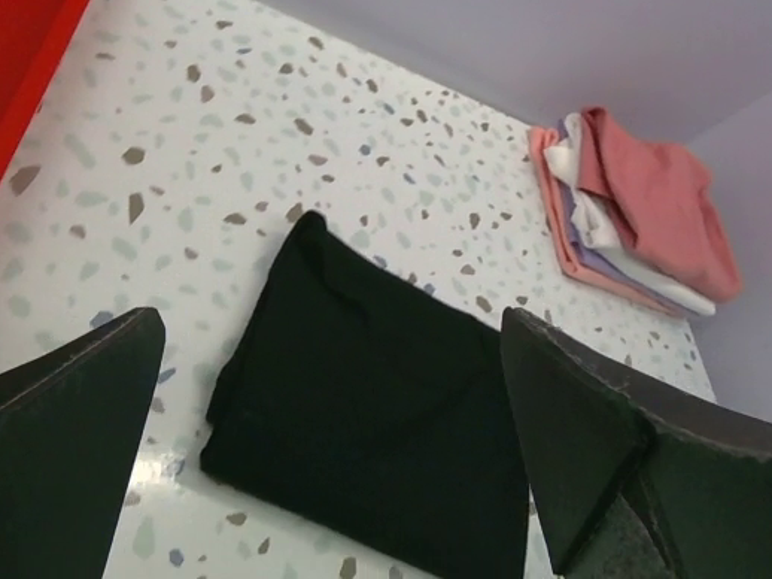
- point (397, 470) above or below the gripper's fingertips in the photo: below
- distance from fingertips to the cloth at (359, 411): 307 mm
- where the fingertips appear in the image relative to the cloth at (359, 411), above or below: above
